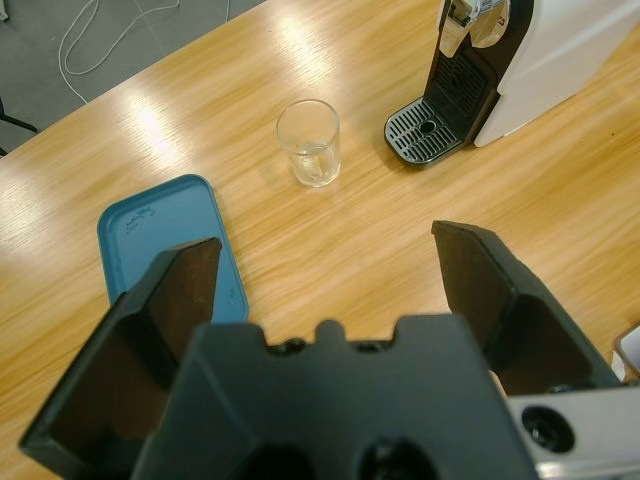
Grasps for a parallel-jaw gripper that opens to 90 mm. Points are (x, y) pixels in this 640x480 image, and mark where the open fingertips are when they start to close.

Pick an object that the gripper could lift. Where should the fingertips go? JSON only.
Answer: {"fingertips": [[274, 150], [346, 130]]}

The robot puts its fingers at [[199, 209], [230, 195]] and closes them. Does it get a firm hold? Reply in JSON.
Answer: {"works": true}

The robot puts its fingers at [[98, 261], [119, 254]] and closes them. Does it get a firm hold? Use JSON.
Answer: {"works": true}

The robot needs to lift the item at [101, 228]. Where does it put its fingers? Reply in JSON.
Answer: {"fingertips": [[199, 195], [209, 173]]}

